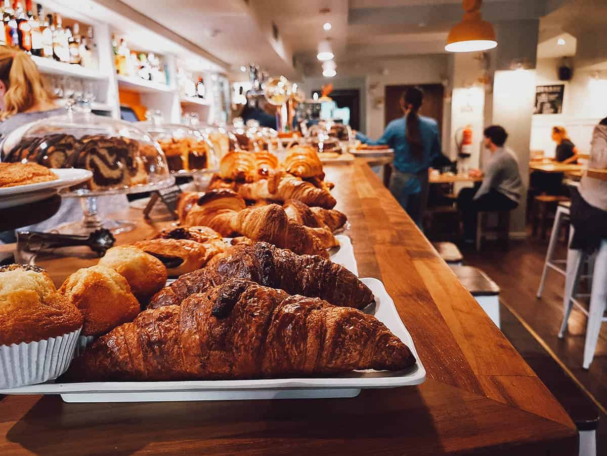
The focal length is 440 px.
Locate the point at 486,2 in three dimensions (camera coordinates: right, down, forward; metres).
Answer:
(2.69, -3.29, 6.45)

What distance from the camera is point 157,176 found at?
1714 mm

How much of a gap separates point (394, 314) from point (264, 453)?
281 millimetres

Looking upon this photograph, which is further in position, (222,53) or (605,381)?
(222,53)

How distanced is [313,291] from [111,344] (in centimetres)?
30

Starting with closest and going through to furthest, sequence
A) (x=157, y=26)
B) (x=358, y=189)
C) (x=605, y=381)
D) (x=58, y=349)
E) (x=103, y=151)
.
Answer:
(x=58, y=349)
(x=103, y=151)
(x=358, y=189)
(x=605, y=381)
(x=157, y=26)

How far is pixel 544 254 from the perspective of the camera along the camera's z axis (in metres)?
6.01

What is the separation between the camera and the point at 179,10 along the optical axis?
4.09 metres

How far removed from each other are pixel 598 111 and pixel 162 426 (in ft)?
24.8

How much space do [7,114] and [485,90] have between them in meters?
7.01

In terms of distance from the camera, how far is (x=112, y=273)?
0.67m

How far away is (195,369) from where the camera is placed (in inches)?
21.2

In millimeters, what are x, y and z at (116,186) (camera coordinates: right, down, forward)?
(-666, -148, 1564)

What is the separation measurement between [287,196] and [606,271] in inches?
95.1

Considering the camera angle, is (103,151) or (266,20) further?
(266,20)

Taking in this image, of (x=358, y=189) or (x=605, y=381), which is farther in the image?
(x=605, y=381)

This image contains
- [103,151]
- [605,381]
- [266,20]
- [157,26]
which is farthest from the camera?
[266,20]

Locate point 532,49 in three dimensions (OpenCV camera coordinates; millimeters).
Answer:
(3387, -2633, 6504)

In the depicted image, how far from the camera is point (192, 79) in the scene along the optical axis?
23.8ft

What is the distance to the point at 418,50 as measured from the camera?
1020 cm

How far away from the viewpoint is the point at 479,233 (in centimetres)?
649

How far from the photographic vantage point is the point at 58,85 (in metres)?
3.64

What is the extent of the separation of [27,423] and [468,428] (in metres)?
0.54
